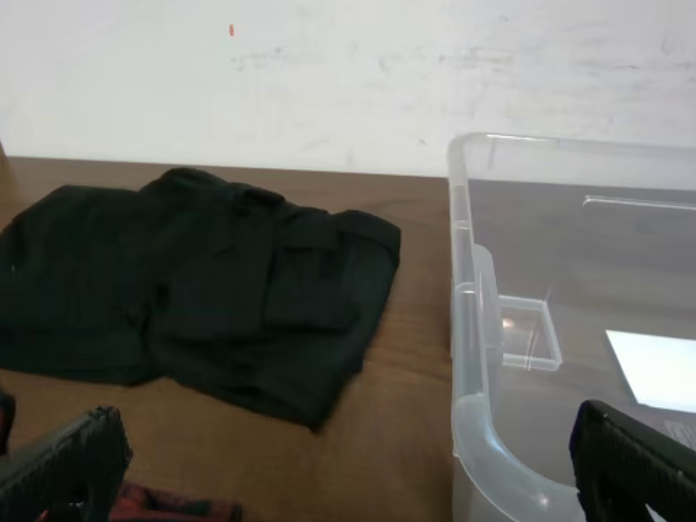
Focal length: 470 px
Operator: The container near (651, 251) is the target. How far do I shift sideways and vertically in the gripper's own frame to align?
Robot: right: 22.8 centimeters, then down: 7.0 centimeters
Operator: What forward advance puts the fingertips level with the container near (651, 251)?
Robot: 23.9 centimeters
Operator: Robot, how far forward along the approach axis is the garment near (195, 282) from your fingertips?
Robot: 20.1 centimeters
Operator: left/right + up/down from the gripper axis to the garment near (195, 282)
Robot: left: 9.4 centimeters, then down: 7.5 centimeters
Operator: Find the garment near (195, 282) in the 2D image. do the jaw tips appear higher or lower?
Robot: lower
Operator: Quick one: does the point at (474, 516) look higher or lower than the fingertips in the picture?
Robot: lower
